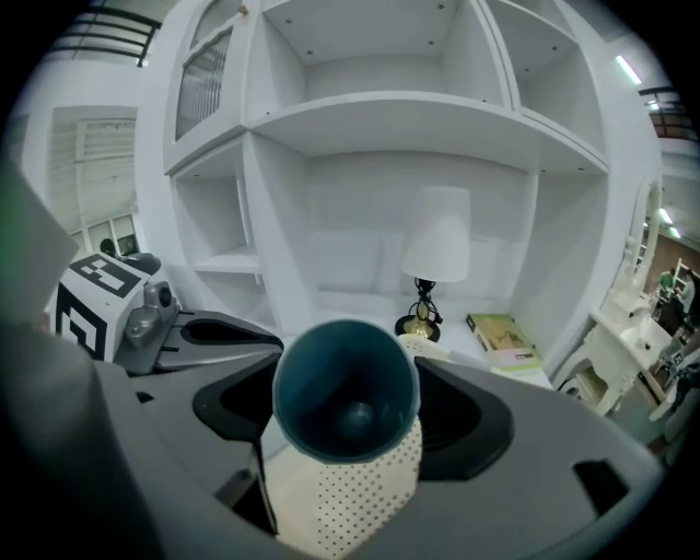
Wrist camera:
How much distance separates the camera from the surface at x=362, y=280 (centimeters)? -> 54.6 centimetres.
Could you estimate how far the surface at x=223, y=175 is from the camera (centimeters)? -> 36.7 centimetres.
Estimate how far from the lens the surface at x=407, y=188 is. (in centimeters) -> 40.5 centimetres.
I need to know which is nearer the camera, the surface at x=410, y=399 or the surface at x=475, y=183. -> The surface at x=410, y=399.
